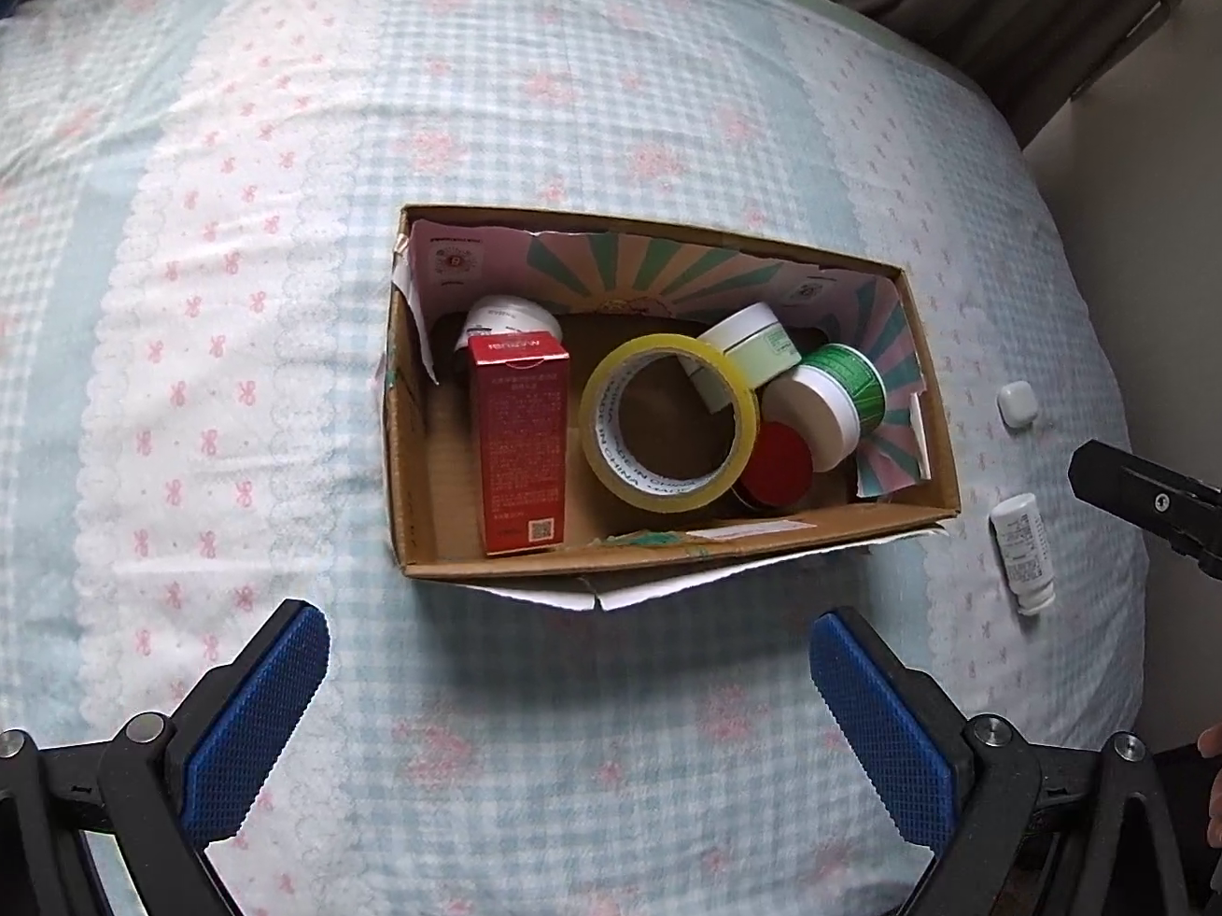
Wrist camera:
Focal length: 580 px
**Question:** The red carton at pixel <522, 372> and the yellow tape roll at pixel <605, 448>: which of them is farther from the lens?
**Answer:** The yellow tape roll

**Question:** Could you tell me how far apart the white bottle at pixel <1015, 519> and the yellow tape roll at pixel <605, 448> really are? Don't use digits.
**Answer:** Three hundred seventy-nine millimetres

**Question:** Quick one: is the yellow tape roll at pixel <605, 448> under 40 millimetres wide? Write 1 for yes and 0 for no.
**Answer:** 0

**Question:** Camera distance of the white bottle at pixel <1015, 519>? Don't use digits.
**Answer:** Three hundred eighty-eight millimetres

